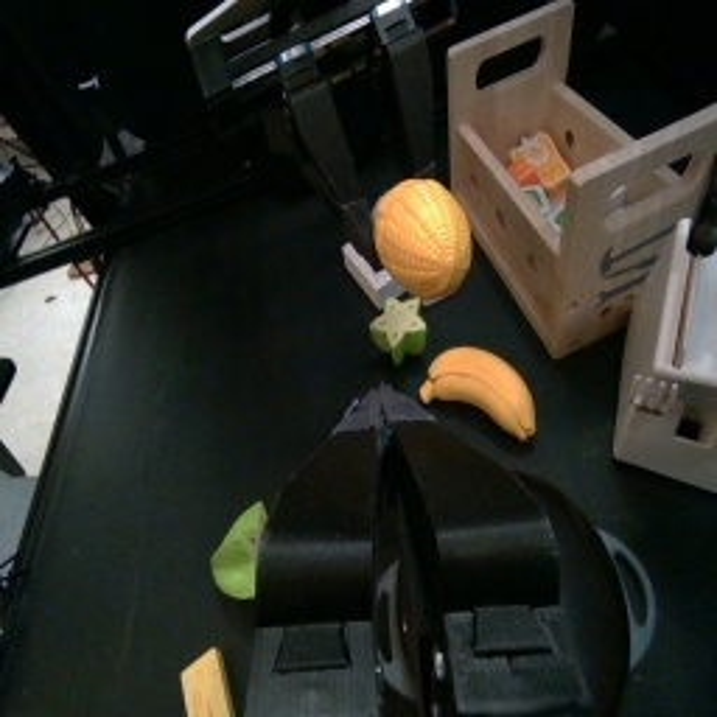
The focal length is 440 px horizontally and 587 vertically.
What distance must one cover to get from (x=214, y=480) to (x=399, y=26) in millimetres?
290

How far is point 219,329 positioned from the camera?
1.567 ft

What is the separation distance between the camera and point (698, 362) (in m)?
0.219

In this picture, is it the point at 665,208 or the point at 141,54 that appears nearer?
the point at 665,208

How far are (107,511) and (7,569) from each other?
0.087 metres

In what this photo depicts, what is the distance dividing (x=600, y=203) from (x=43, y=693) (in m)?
0.457

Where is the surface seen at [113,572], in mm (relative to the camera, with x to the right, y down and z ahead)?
(-196, 128, 343)

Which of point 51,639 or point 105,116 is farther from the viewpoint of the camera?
point 105,116

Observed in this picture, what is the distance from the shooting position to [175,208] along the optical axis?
0.612 meters

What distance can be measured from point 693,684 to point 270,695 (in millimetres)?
271

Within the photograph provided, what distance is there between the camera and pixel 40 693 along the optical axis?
0.305 meters

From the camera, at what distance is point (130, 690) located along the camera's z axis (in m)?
0.293

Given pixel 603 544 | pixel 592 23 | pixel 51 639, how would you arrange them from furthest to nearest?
1. pixel 592 23
2. pixel 51 639
3. pixel 603 544

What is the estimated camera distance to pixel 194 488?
371 millimetres

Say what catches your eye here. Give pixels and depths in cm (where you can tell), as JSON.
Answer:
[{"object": "cob", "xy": [424, 239]}, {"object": "banana", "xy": [480, 390], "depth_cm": 33.9}]

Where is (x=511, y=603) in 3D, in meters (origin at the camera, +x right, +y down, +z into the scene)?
(0.025, 0.031, 0.072)

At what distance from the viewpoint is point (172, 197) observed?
0.640 m

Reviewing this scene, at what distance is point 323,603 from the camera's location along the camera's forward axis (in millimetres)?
71
